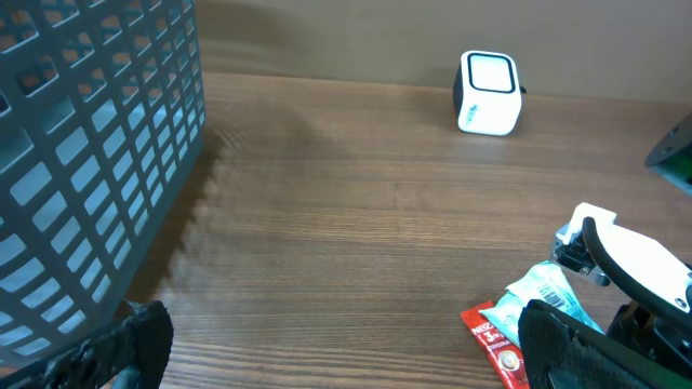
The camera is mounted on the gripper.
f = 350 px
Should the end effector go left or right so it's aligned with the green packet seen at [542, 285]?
Right.

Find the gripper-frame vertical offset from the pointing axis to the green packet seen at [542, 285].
Down: 13.3 cm.

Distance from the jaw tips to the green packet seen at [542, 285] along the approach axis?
~16.9 cm.

